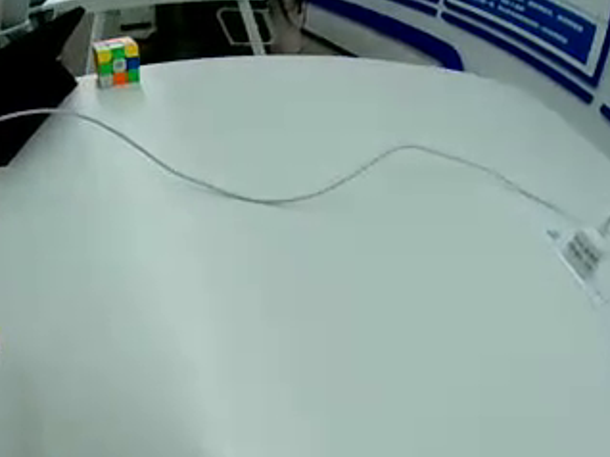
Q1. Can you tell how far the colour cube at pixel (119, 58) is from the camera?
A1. Its depth is about 465 millimeters.

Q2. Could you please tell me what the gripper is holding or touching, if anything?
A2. No gripper can be seen in the photo, and nothing appears to be held.

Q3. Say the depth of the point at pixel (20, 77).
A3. 333 millimeters.

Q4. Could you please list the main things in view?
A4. There is a white table with a colourful puzzle cube, a long thin pale cable, a black object at the left edge and a white item with a printed label at the right edge.

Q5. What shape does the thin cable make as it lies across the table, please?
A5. A wavy, S-like curve

